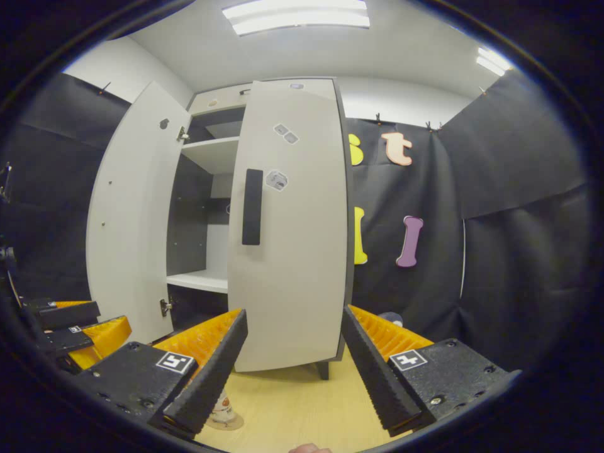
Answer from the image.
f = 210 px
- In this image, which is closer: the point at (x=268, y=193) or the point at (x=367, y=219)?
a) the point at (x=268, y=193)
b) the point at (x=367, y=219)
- a)
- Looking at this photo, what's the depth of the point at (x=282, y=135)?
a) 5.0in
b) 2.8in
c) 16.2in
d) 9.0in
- c)
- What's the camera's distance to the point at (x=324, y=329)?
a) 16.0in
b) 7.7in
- a)
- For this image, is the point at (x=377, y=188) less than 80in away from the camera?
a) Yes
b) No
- a)
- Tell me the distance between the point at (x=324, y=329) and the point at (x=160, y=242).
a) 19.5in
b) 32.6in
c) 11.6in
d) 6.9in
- a)
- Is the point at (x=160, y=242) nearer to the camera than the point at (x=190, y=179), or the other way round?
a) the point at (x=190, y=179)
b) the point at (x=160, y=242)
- b)
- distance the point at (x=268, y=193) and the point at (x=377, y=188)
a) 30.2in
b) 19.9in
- a)
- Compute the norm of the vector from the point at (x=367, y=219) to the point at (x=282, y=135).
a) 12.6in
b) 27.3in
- b)
